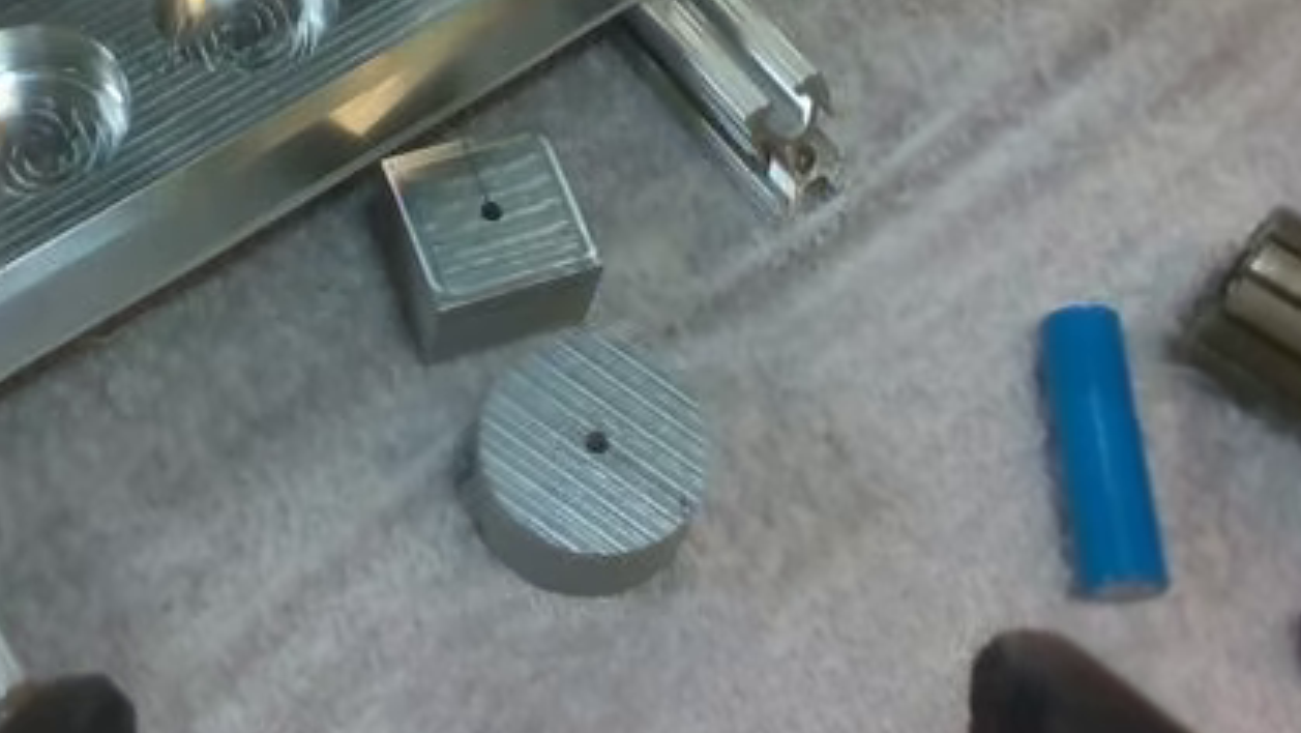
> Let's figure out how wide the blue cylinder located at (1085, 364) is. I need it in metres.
~0.018 metres.
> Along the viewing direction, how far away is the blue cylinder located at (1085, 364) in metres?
~0.426 metres.
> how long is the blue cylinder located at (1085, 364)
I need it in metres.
~0.065 metres.
